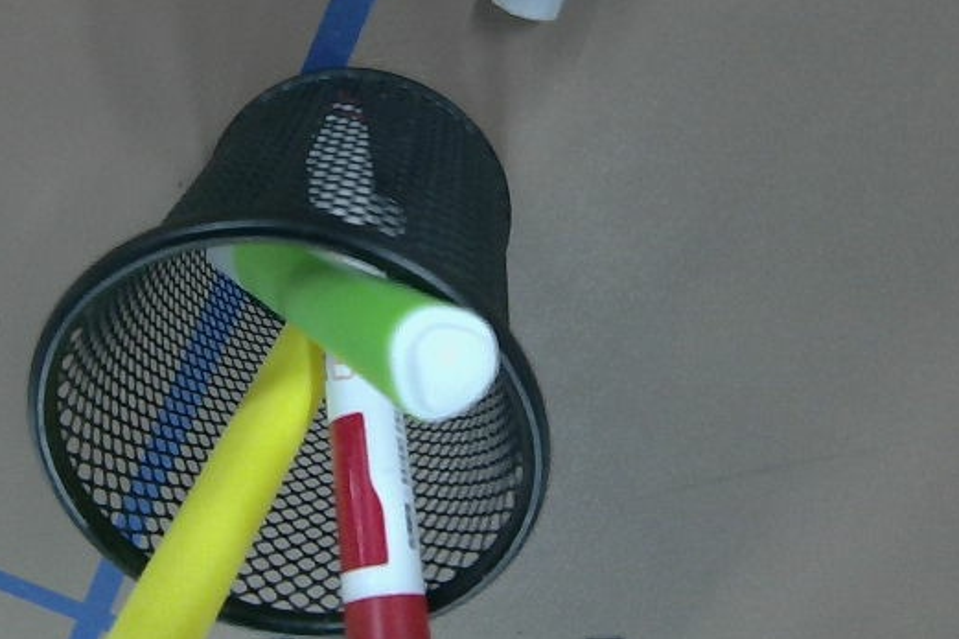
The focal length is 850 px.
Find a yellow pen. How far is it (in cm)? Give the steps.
Location: (231, 512)
Edges: (189, 493), (256, 532)
Size in the image = sqrt((256 - 189)^2 + (532 - 493)^2) = 78 px
Actual size: about 1.3 cm
Depth = focal length * actual size / size in the image = 850 * 1.3 / 78 = 14.2 cm
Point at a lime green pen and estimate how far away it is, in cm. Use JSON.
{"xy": [358, 321], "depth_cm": 12.1}
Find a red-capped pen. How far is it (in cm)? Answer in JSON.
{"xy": [381, 615], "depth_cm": 13.6}
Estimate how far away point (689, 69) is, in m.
0.204
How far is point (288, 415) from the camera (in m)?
0.153
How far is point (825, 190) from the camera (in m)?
0.214
